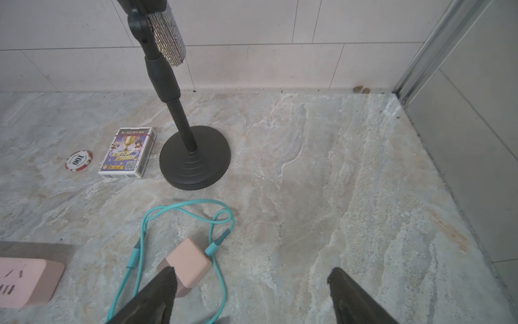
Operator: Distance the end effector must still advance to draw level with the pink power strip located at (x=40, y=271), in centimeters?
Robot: about 7.3cm
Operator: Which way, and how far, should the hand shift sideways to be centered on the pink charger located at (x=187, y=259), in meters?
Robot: 0.074m left
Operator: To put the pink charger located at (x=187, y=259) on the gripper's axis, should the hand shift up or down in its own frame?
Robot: down
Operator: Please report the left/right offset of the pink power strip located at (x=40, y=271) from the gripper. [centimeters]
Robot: 24.2cm left
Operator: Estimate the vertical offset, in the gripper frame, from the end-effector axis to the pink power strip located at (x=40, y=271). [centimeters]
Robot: 9.9cm down
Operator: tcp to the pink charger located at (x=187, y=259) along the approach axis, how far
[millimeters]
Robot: about 83mm
